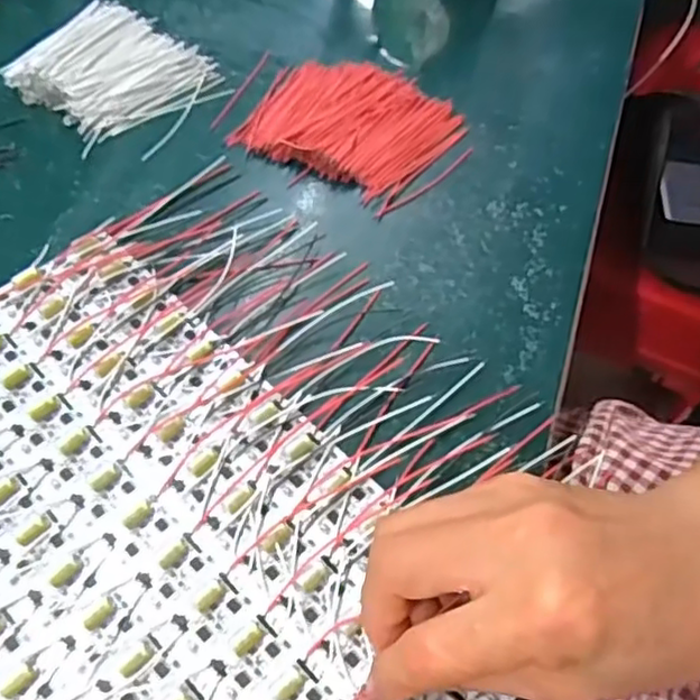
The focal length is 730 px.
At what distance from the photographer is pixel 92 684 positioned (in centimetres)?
25.1

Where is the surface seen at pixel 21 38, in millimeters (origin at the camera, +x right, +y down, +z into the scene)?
(-207, -195, 461)

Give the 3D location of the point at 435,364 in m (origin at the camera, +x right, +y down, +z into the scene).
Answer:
(0.040, 0.007, 0.349)

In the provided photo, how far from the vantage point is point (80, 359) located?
1.081ft

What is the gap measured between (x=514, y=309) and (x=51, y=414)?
0.744ft

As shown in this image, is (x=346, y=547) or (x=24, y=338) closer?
(x=346, y=547)

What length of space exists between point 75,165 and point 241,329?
0.481 feet

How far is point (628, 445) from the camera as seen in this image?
409 mm

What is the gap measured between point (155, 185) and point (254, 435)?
16.8 centimetres

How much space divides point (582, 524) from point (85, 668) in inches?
7.12

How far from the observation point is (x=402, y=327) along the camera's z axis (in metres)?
0.359

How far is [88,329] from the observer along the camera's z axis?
1.107ft

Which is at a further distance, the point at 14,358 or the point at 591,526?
the point at 14,358

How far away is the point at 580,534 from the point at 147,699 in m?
0.162

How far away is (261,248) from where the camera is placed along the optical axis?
0.379 meters

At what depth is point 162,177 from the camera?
405 millimetres

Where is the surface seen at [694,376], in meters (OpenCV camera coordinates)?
(0.338, 0.028, 0.745)

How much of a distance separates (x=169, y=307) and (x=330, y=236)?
92 millimetres

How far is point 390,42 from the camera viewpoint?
0.609m

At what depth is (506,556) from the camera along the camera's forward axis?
0.699 ft

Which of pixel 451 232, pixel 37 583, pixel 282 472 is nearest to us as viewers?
pixel 37 583

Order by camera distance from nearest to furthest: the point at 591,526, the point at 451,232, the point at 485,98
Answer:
the point at 591,526 < the point at 451,232 < the point at 485,98
